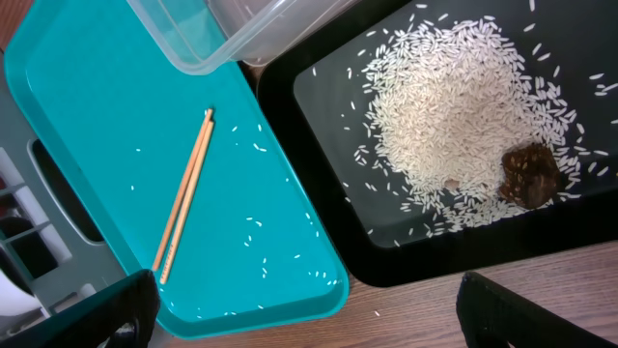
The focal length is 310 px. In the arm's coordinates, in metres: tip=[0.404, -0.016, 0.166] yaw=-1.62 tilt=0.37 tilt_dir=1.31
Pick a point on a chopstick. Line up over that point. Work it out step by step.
Chopstick: pixel (209, 112)
Where the gripper would land: (385, 148)
Error right in the picture ≈ -0.162 m
Error up in the picture ≈ 0.017 m
Picture right, in the arm's axes = (cos(yaw), sin(yaw)) = (cos(-1.62), sin(-1.62)) = (-0.049, -0.999)
Picture up, in the arm's axes = (-sin(yaw), cos(yaw)) = (0.999, -0.049)
Move = error right · picture right + error up · picture up = -0.162 · (-0.049, -0.999) + 0.017 · (0.999, -0.049) = (0.025, 0.161) m
Goal = tip + move = (0.404, -0.016) + (0.025, 0.161) = (0.429, 0.145) m
Length of the move = √(0.025² + 0.161²) = 0.163 m
Lined up before the move (within 0.02 m)? 0.163 ≥ 0.02, so no
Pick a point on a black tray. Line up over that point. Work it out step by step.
Black tray: pixel (574, 225)
Where the gripper would land: (385, 148)
Error right in the picture ≈ 0.128 m
Error up in the picture ≈ -0.038 m
Picture right, in the arm's axes = (cos(yaw), sin(yaw)) = (cos(-1.62), sin(-1.62)) = (-0.049, -0.999)
Picture up, in the arm's axes = (-sin(yaw), cos(yaw)) = (0.999, -0.049)
Move = error right · picture right + error up · picture up = 0.128 · (-0.049, -0.999) + (-0.038) · (0.999, -0.049) = (-0.044, -0.126) m
Goal = tip + move = (0.404, -0.016) + (-0.044, -0.126) = (0.360, -0.142) m
Length of the move = √((-0.044)² + (-0.126)²) = 0.133 m
Lined up before the move (within 0.02 m)? 0.133 ≥ 0.02, so no
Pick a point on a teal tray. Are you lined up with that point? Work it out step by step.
Teal tray: pixel (108, 101)
Where the gripper would land: (385, 148)
Error right in the picture ≈ -0.298 m
Error up in the picture ≈ 0.020 m
Picture right, in the arm's axes = (cos(yaw), sin(yaw)) = (cos(-1.62), sin(-1.62)) = (-0.049, -0.999)
Picture up, in the arm's axes = (-sin(yaw), cos(yaw)) = (0.999, -0.049)
Move = error right · picture right + error up · picture up = -0.298 · (-0.049, -0.999) + 0.020 · (0.999, -0.049) = (0.035, 0.297) m
Goal = tip + move = (0.404, -0.016) + (0.035, 0.297) = (0.439, 0.281) m
Length of the move = √(0.035² + 0.297²) = 0.299 m
Lined up (within 0.02 m)? 0.299 ≥ 0.02, so no
